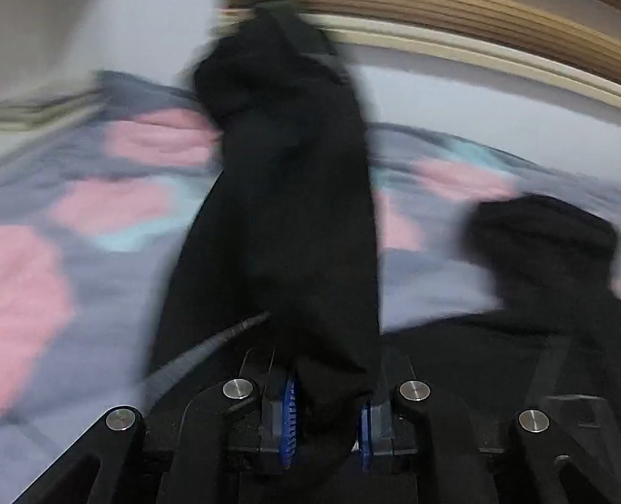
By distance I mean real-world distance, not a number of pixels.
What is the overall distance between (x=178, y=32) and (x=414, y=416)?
3.239 ft

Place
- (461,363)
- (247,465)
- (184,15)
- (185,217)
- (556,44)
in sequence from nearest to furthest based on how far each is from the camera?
(247,465)
(461,363)
(185,217)
(556,44)
(184,15)

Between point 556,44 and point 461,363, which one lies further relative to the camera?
point 556,44

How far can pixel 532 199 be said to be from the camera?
537mm

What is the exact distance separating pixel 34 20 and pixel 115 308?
91.2 cm

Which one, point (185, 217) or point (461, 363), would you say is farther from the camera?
point (185, 217)

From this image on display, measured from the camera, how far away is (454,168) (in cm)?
76.2

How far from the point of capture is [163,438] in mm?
68

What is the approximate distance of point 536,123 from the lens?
80.3 centimetres

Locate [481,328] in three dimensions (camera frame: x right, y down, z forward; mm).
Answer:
(183, 87, 388)

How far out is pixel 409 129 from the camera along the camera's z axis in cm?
84.0

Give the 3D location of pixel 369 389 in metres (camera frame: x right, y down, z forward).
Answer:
(0.013, 0.031, 0.082)

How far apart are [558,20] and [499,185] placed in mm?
432

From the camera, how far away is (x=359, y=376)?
84mm

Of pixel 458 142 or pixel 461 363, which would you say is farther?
pixel 458 142

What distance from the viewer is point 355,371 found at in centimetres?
8.5

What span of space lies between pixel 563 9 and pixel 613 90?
25.0cm

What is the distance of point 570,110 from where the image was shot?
76.6 centimetres

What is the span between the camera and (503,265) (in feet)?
1.569

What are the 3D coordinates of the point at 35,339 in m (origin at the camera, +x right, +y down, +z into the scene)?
(-0.282, 0.098, 0.318)

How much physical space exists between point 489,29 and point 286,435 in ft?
2.936

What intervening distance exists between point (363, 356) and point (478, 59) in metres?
0.850

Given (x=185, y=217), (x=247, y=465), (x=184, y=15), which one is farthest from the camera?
(x=184, y=15)
